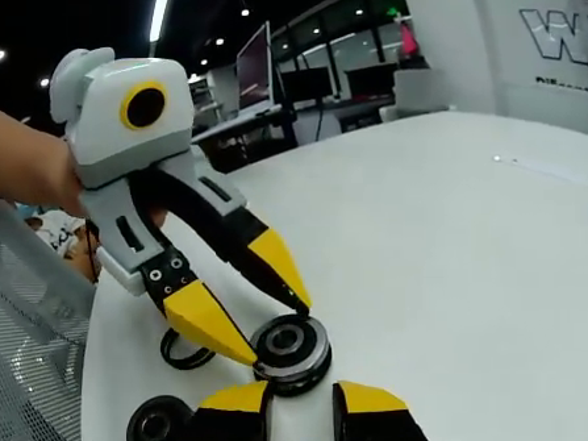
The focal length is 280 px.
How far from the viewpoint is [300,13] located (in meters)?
3.277

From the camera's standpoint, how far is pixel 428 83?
1836 mm

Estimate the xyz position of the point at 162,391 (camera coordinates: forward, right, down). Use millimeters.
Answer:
(129, -80, 100)

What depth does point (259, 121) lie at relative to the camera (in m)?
0.688

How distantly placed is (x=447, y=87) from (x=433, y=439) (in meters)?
2.487

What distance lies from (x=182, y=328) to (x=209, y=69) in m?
5.340

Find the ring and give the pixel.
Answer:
(184, 349)

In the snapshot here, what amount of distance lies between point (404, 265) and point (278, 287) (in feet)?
0.327

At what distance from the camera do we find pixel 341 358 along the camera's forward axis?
13.1cm

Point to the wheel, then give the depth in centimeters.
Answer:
(290, 346), 12.3 centimeters

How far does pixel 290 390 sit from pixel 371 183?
28.6cm

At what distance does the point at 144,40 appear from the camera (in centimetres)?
276.5

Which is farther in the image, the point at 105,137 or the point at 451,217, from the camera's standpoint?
the point at 451,217

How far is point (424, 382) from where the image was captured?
105mm

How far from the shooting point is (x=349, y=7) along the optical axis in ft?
9.594

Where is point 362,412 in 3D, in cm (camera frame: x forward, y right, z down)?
(7.1, 2.1, 6.0)

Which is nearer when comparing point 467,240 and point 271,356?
point 271,356

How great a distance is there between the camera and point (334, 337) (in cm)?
14.6

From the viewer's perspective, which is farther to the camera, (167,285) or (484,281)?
(484,281)
